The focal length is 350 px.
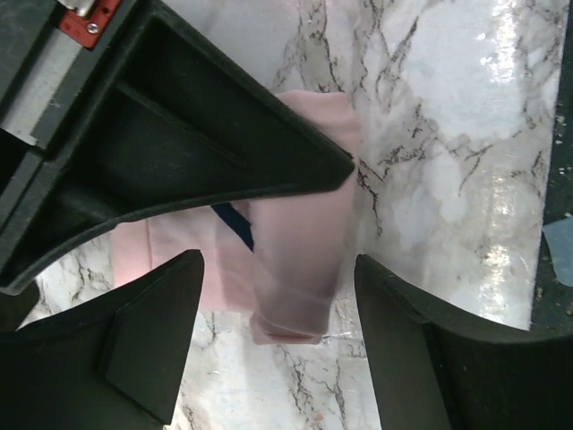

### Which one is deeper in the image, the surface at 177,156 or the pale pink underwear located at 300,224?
the pale pink underwear located at 300,224

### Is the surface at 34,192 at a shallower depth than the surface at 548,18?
yes

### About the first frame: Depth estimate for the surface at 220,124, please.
roughly 112 mm

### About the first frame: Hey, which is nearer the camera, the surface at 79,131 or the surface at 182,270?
the surface at 79,131

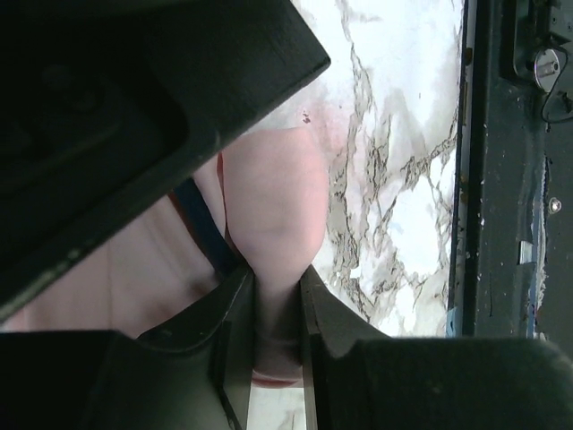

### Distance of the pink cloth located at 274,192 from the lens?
roughly 123 mm

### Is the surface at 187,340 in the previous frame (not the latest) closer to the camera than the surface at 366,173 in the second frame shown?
yes

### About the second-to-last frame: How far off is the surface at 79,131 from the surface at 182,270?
roughly 54 mm

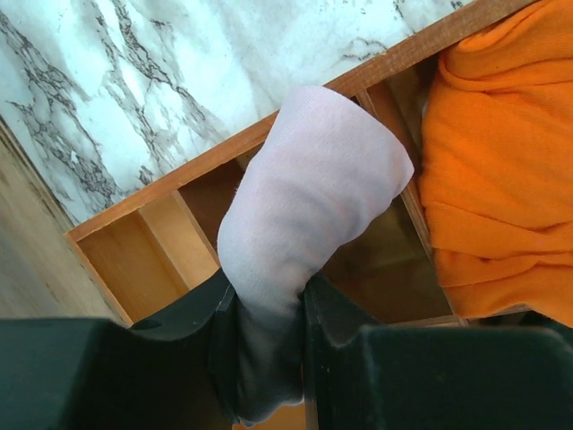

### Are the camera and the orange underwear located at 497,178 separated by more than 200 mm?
no

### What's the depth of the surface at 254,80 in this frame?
roughly 161 mm

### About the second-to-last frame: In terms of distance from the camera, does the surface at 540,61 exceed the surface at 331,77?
yes

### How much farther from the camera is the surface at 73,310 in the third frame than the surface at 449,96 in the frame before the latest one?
80 mm

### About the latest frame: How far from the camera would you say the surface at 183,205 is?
roughly 145 mm

